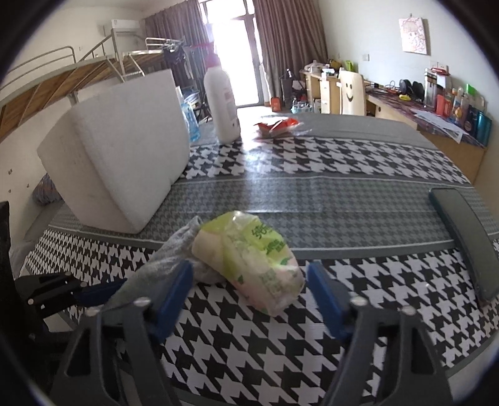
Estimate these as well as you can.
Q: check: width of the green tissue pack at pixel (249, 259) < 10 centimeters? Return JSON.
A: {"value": true}
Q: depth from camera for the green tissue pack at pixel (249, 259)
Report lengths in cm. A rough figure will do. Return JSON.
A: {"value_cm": 12}
